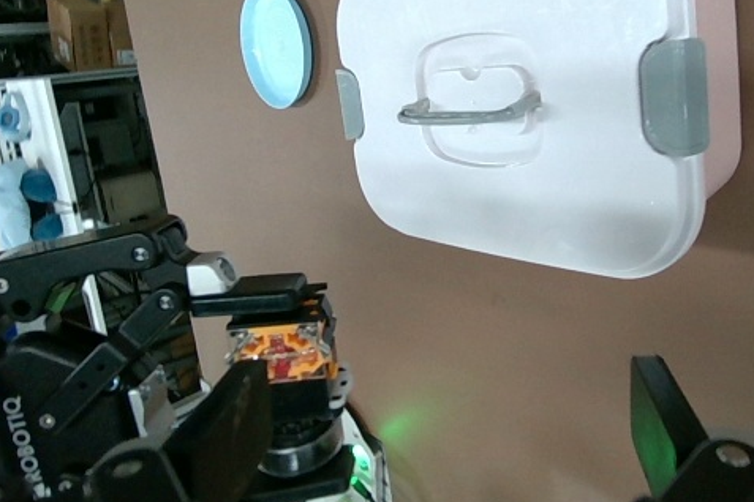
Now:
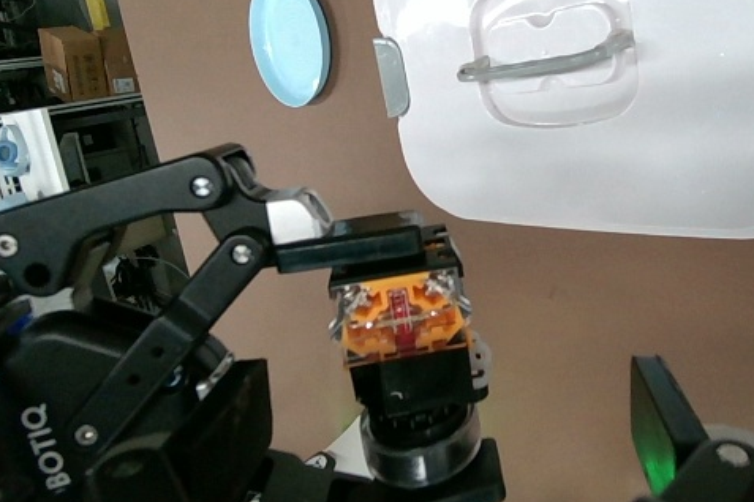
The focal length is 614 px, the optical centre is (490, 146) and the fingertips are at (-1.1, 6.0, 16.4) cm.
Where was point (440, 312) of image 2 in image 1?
[307, 352]
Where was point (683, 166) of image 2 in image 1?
[575, 213]
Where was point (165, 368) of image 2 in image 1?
[105, 378]
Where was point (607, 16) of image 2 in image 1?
[522, 78]
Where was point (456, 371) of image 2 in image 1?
[315, 395]
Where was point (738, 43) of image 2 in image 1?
[618, 117]
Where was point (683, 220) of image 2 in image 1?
[576, 257]
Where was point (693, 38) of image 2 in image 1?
[585, 108]
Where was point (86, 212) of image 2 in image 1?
[57, 266]
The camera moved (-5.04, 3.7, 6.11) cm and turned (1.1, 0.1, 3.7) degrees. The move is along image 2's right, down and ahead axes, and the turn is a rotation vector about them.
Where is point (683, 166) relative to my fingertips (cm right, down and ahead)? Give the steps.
Match in image 1: (575, 213)
Lens distortion: small
Corrected for the turn = (575, 213) rotated by (-1.1, -0.1, -3.7) degrees = (579, 219)
Parallax in x = 579 - 683 = -104 px
Pixels from centre = 579 - 490 = 89 px
Depth = (focal length * move right - pixels from centre * move ahead) / parallax = (614 * (-5.04) - 89 * 6.11) / (-104) = (-3094.56 - 543.79) / (-104) = -3638.35 / (-104) = 35.0 cm
Right of the camera = (x - centre x) * depth / focal length = (683 - 490) * 35.0 / 614 = 11.0 cm
Down from the camera = (y - centre y) * depth / focal length = (166 - 146) * 35.0 / 614 = 1.1 cm
Offset = (right, down, depth) - fingertips = (11.0, 1.1, 35.0) - (-1.1, 6.0, 16.4) = (12.1, -4.9, 18.6) cm
Between the fingers? no
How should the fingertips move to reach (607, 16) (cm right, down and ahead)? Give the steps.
Match in image 1: (522, 78)
Lens distortion: small
Corrected for the turn = (522, 78) rotated by (-1.1, -0.1, -3.7) degrees = (517, 88)
Parallax in x = 517 - 607 = -90 px
Pixels from centre = 517 - 490 = 27 px
Depth = (focal length * move right - pixels from centre * move ahead) / parallax = (614 * (-5.04) - 27 * 6.11) / (-90) = (-3094.56 - 164.97) / (-90) = -3259.53 / (-90) = 36.2 cm
Right of the camera = (x - centre x) * depth / focal length = (607 - 490) * 36.2 / 614 = 6.9 cm
Down from the camera = (y - centre y) * depth / focal length = (16 - 146) * 36.2 / 614 = -7.7 cm
Offset = (right, down, depth) - fingertips = (6.9, -7.7, 36.2) - (-1.1, 6.0, 16.4) = (8.0, -13.7, 19.8) cm
Between the fingers? no
